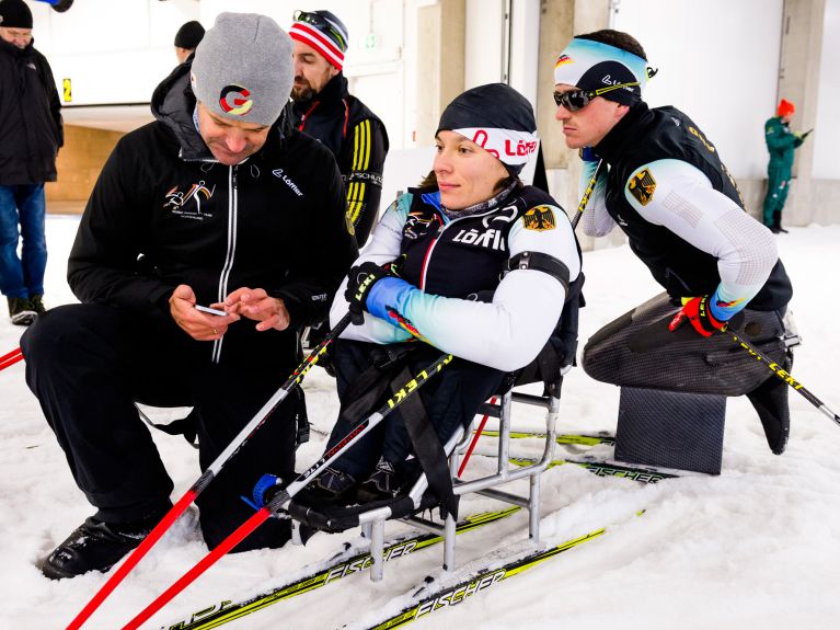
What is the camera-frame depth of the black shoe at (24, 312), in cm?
509.0
